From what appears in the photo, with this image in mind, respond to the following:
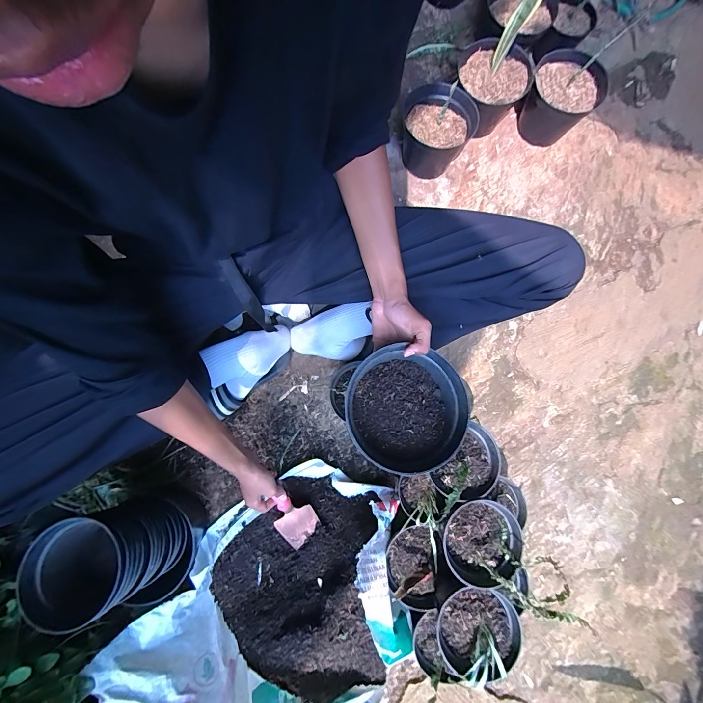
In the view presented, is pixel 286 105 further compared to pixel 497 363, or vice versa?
pixel 497 363

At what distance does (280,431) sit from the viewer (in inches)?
29.07

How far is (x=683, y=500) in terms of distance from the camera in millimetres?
741

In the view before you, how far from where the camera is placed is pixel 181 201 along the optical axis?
11.38 inches

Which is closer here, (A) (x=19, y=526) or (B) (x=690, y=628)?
(A) (x=19, y=526)

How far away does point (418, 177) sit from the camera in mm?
856

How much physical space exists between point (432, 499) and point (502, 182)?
808mm

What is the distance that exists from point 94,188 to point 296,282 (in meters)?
0.310

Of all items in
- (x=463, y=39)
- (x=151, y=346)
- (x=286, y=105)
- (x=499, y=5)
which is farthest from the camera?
(x=463, y=39)

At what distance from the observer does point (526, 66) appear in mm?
772

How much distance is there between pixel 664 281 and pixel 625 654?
854 millimetres

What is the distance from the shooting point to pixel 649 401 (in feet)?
2.583

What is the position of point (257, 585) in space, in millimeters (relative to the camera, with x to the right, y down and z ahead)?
(-194, 482, 675)

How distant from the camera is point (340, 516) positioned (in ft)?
2.254

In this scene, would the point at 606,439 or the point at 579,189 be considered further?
the point at 579,189

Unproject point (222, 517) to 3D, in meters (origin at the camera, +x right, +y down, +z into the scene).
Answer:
(-0.275, 0.353, 0.699)

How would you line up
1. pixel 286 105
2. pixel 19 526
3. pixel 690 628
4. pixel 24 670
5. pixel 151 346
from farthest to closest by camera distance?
pixel 690 628, pixel 19 526, pixel 24 670, pixel 151 346, pixel 286 105

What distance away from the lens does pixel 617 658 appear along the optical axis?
683 mm

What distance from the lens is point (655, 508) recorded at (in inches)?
29.03

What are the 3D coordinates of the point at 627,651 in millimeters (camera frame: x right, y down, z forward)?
(577, 627, 685)

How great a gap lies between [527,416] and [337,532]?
508 mm

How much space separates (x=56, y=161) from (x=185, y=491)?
668 millimetres

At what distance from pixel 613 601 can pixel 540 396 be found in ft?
1.480
